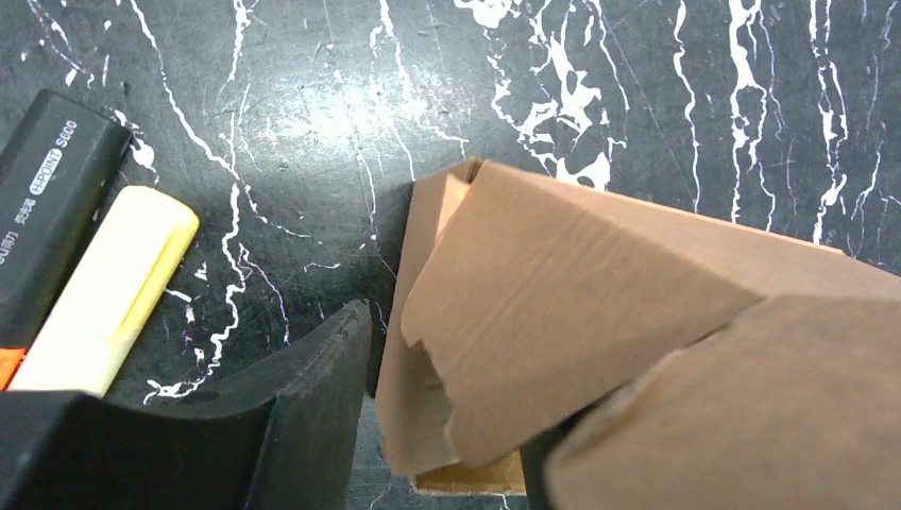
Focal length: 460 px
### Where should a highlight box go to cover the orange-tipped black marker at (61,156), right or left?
Left

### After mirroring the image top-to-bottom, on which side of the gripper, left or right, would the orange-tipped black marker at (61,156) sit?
Left

